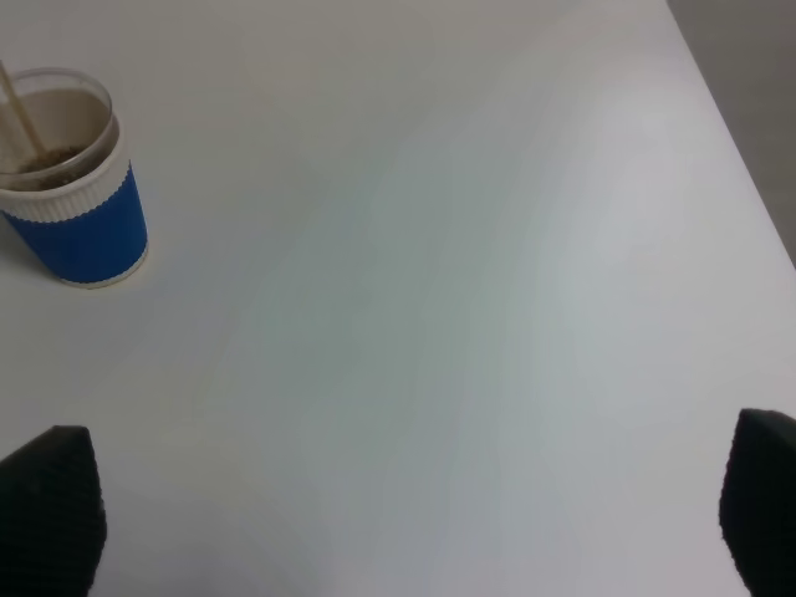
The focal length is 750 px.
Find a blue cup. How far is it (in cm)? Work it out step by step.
Pixel: (72, 208)
Opposite edges: (39, 69), (88, 286)
Span in pixels = √((88 − 39)² + (286 − 69)²) = 222 px
Physical span ≈ 11.4 cm
Distance from the camera = focal length × physical span ÷ span in pixels = 750 × 11.4 ÷ 222 = 38.5 cm
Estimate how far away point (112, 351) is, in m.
0.39
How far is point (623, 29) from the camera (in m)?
0.58
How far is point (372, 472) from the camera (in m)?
0.35
